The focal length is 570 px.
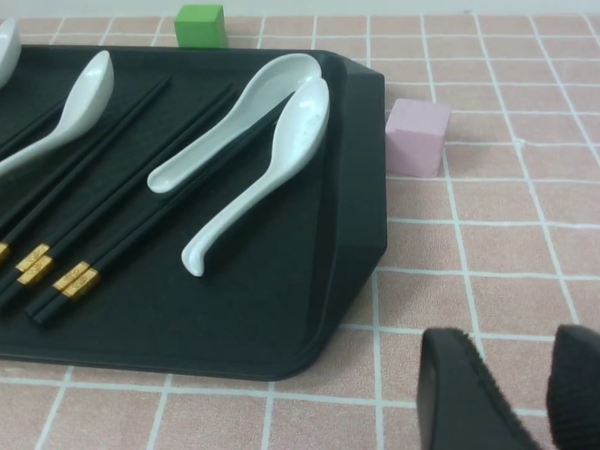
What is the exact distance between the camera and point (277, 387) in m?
0.27

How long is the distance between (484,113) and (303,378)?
0.857 feet

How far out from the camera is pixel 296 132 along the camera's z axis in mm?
366

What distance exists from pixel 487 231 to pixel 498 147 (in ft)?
0.29

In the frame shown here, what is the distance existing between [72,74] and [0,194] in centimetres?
14.9

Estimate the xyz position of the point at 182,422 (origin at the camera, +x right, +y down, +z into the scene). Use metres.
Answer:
(-0.054, 0.091, 0.257)

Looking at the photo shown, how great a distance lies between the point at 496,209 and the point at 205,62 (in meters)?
0.27

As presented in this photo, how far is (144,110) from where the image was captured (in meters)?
0.44

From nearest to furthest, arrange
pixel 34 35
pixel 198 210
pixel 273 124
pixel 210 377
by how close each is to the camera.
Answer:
pixel 210 377, pixel 198 210, pixel 273 124, pixel 34 35

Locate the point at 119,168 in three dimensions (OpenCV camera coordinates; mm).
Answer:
(-126, -40, 393)

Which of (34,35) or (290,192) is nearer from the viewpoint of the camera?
(290,192)

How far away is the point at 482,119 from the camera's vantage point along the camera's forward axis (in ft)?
1.39

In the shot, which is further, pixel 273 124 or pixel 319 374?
pixel 273 124

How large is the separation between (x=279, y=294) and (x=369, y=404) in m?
0.08

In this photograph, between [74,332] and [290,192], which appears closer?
[74,332]

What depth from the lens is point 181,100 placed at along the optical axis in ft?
1.48

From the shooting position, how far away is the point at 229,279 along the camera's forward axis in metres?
0.32

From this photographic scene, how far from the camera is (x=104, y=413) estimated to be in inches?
10.36

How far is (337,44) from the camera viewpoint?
527mm

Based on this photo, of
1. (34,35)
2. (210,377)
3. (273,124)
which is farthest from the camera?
(34,35)

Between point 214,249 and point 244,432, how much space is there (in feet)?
0.38

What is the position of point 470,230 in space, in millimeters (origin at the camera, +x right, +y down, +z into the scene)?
(101, 4, 338)

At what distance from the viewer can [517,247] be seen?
327 millimetres
